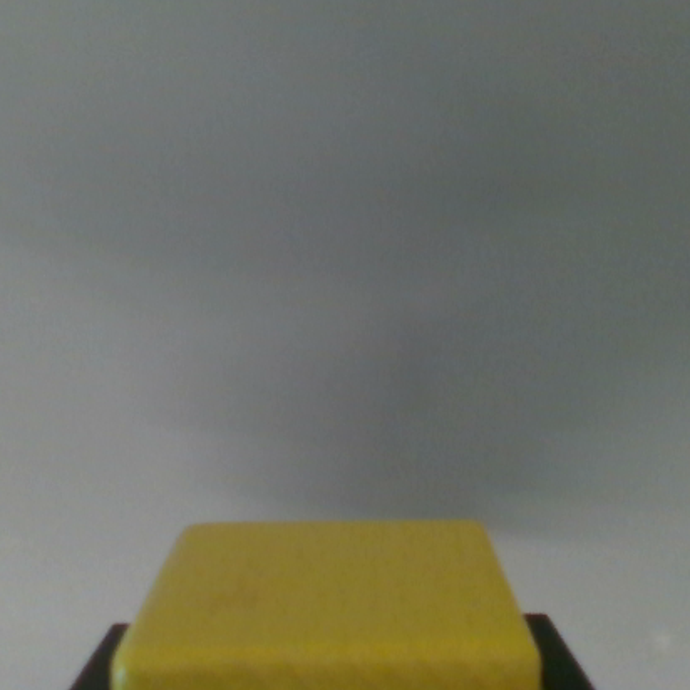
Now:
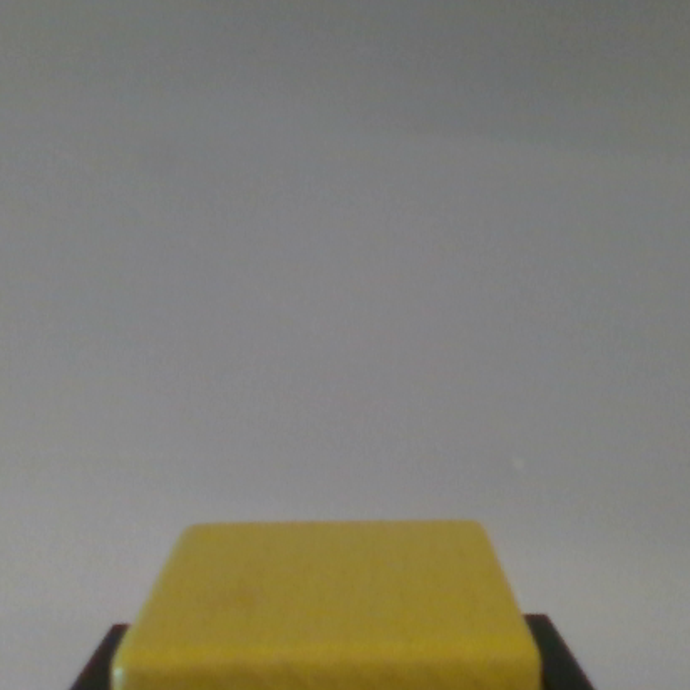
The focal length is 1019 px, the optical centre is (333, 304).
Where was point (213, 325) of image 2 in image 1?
[97, 370]
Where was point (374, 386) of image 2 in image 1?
[397, 483]
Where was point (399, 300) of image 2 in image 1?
[444, 324]
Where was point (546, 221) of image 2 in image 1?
out of view
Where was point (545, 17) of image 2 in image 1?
out of view
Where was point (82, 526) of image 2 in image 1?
out of view
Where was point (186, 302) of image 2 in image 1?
[47, 326]
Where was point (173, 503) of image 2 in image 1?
out of view
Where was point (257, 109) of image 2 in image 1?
out of view
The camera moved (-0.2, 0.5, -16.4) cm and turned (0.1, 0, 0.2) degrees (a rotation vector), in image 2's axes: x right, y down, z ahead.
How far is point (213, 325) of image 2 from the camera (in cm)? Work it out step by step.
In image 1: (97, 370)
Lens distortion: small
Corrected for the turn = (97, 370) rotated by (-0.1, 0, -0.2) degrees = (97, 373)
Parallax in x = 97 - 213 = -116 px
Pixels from centre = 97 - 333 = -236 px
Depth = (focal length * move right - pixels from centre * move ahead) / parallax = (1019 * (-0.2) - (-236) * (-16.4)) / (-116) = (-203.8 - 3870.4) / (-116) = -4074.2 / (-116) = 35.1 cm
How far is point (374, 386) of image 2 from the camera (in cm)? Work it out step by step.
In image 1: (397, 483)
Lens distortion: small
Corrected for the turn = (397, 483) rotated by (-0.1, 0, -0.2) degrees = (398, 485)
Parallax in y = 485 - 386 = 99 px
Pixels from centre = 485 - 304 = 181 px
Depth = (focal length * move down - pixels from centre * move ahead) / parallax = (1019 * 0.5 - 181 * (-16.4)) / 99 = (509.5 - (-2968.4)) / 99 = 3477.9 / 99 = 35.1 cm
